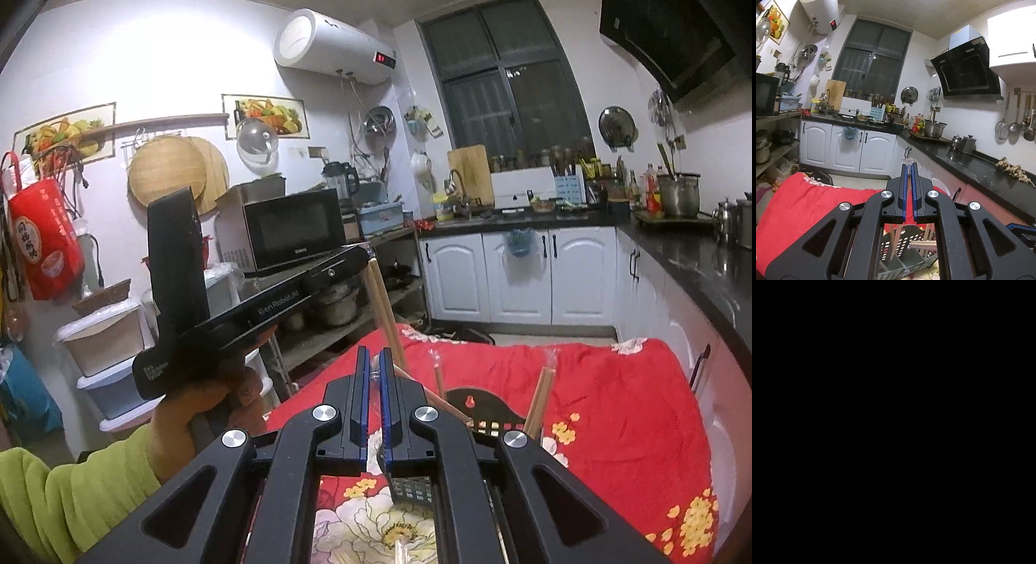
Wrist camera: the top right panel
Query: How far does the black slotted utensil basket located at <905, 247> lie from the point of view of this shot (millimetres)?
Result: About 242 millimetres.
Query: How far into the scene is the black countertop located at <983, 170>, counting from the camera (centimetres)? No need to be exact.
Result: About 66 centimetres.
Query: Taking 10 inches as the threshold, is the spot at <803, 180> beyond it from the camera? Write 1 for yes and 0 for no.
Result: 1
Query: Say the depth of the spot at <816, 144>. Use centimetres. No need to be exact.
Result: About 144 centimetres.
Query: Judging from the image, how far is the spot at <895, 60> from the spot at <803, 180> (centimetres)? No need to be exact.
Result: About 229 centimetres.
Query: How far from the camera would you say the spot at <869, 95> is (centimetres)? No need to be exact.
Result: About 206 centimetres.
